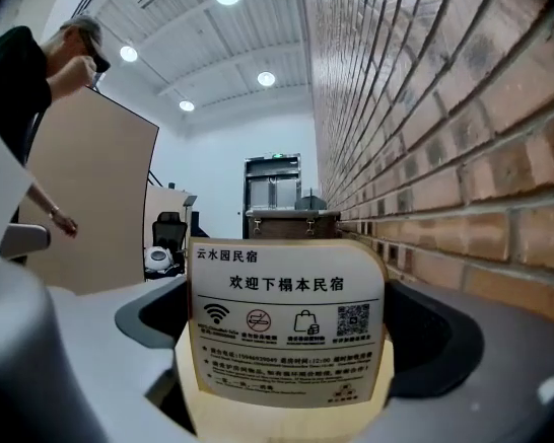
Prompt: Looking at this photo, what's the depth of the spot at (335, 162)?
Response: 1.10 m

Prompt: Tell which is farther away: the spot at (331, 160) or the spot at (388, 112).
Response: the spot at (331, 160)

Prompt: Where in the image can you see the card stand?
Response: (284, 324)

